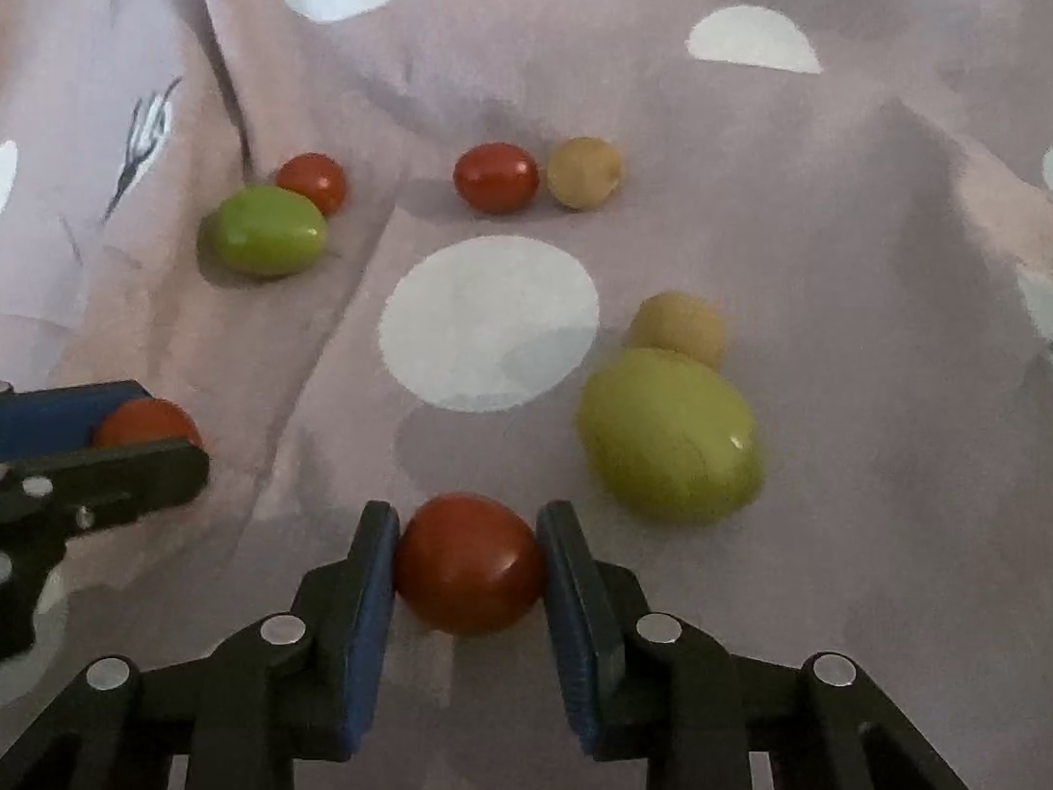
Q: Were the wrist camera rolled upside down about its lens axis, would the green fruit @ (665, 428) show up to the left or right of the small red tomato @ (495, 176)?
Options: left | right
A: left
Q: If the arms must not cross, with one working from the image's left and the other from its right, which object goes to the left arm, the green fruit @ (665, 428) or the small red tomato @ (495, 176)?
Options: the green fruit | the small red tomato
A: the small red tomato
Q: A robot must accept the correct claim about distance to the camera. Which does it accept: the green fruit @ (665, 428) is nearer or the small red tomato @ (495, 176) is nearer?
Options: the green fruit is nearer | the small red tomato is nearer
A: the green fruit is nearer
Q: Would the small tan fruit @ (585, 167) need a longer hook than the green fruit @ (665, 428) to pull it in to the camera?
Options: no | yes
A: yes
